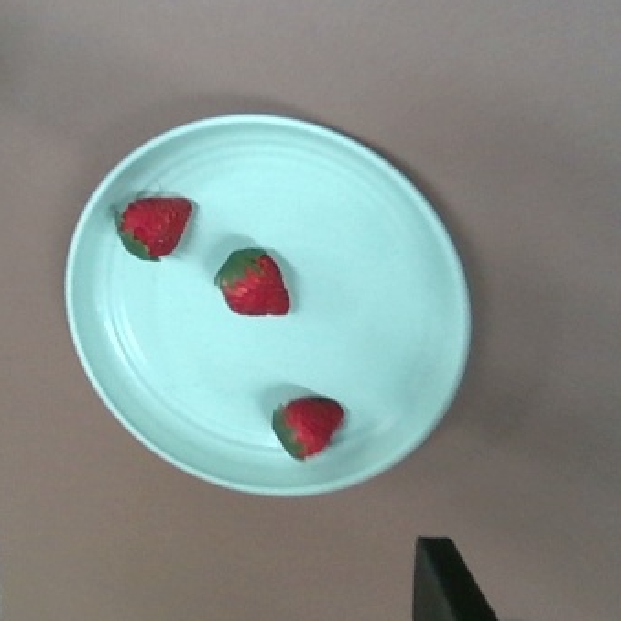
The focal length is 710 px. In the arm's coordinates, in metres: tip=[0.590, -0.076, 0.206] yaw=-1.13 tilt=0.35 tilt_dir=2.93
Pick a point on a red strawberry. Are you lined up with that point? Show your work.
Red strawberry: at (251, 283)
Spot straight below the gripper: (319, 285)
Offset right in the picture ≈ -0.028 m
Offset up in the picture ≈ 0.009 m
Picture right, in the arm's axes = (cos(yaw), sin(yaw)) = (cos(-1.13), sin(-1.13)) = (0.427, -0.904)
Picture up, in the arm's axes = (-sin(yaw), cos(yaw)) = (0.904, 0.427)
Move = offset right × picture right + offset up × picture up = -0.028 × (0.427, -0.904) + 0.009 × (0.904, 0.427) = (-0.004, 0.029) m
New position = tip + move = (0.590, -0.076) + (-0.004, 0.029) = (0.586, -0.047) m
Distance to move = √((-0.004)² + 0.029²) = 0.029 m
Lined up (within 0.02 m)? 0.029 ≥ 0.02, so no
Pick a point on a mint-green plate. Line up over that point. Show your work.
Mint-green plate: at (195, 374)
Spot straight below the gripper: (319, 285)
Offset right in the picture ≈ -0.068 m
Offset up in the picture ≈ -0.057 m
Picture right, in the arm's axes = (cos(yaw), sin(yaw)) = (cos(-1.13), sin(-1.13)) = (0.427, -0.904)
Picture up, in the arm's axes = (-sin(yaw), cos(yaw)) = (0.904, 0.427)
Move = offset right × picture right + offset up × picture up = -0.068 × (0.427, -0.904) + (-0.057) × (0.904, 0.427) = (-0.081, 0.037) m
New position = tip + move = (0.590, -0.076) + (-0.081, 0.037) = (0.509, -0.039) m
Distance to move = √((-0.081)² + 0.037²) = 0.089 m
Lined up to begin with (within 0.02 m)? 0.089 ≥ 0.02, so no
